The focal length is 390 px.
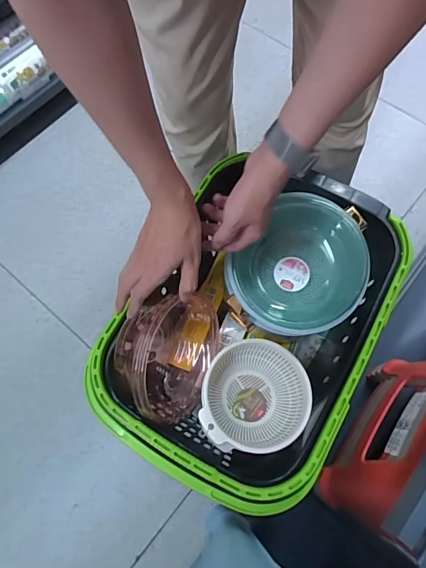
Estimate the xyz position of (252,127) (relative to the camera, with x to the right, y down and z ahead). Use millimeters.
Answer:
(139, -543, 1360)

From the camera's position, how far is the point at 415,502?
12.82 inches

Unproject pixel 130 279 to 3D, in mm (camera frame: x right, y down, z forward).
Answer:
(-111, -5, 526)

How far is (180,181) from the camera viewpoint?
1.493 feet

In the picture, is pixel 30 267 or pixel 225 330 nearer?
pixel 225 330

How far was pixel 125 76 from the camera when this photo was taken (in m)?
0.35

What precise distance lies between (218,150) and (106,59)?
1.485ft

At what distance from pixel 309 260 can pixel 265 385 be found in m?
0.23

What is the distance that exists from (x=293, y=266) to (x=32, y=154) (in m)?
1.00

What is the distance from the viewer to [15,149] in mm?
1269

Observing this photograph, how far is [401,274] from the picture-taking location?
24.35 inches

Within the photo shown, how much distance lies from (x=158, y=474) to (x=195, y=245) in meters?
0.66

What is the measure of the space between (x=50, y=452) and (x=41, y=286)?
0.43 metres

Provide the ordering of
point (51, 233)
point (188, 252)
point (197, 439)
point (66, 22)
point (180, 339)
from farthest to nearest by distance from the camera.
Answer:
point (51, 233) → point (180, 339) → point (197, 439) → point (188, 252) → point (66, 22)

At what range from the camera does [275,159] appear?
17.28 inches

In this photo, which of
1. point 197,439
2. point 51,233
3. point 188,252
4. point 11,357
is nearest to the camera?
point 188,252

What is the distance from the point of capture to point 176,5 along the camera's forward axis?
0.49m

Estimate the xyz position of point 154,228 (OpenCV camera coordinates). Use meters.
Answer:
(-0.074, -0.070, 0.490)

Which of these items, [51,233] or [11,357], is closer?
[11,357]

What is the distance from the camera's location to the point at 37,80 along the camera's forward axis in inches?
46.46

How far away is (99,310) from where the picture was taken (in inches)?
42.30

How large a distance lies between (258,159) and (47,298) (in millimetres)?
823

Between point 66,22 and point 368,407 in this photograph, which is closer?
point 66,22
